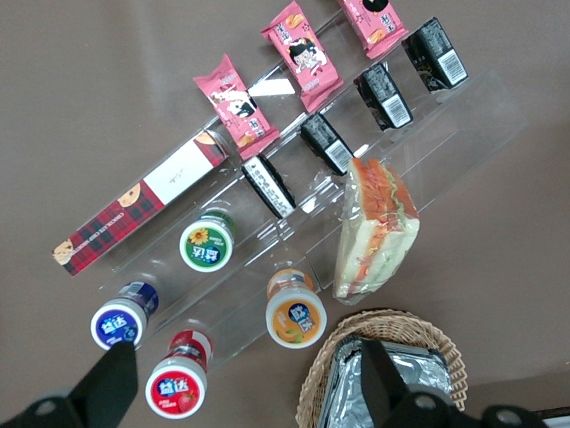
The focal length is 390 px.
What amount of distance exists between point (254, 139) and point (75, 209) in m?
0.288

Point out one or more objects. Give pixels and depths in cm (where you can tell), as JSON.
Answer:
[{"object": "sandwich", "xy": [376, 229], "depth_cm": 32.1}, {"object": "clear acrylic stand", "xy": [242, 305]}]

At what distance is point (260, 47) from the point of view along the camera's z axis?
0.530 meters

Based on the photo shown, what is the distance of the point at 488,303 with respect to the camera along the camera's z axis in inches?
23.81

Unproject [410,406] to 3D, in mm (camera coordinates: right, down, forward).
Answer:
(31, 47, 95)

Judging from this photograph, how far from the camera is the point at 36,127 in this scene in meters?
0.531

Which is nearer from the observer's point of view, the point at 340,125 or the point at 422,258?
the point at 340,125

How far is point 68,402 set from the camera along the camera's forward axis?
0.098 metres

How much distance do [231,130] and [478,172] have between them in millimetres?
368

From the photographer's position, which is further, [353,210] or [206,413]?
[206,413]

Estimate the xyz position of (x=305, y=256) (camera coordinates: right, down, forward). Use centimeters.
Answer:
(3.0, 6.2, 56.9)

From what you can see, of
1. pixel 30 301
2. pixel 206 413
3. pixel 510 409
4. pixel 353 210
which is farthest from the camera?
pixel 206 413

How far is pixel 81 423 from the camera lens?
9.3cm

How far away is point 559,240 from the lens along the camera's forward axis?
59.5 centimetres

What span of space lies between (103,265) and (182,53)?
32.7 centimetres

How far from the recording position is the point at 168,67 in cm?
52.8

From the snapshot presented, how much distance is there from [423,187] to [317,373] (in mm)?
308

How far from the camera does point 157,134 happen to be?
1.774ft
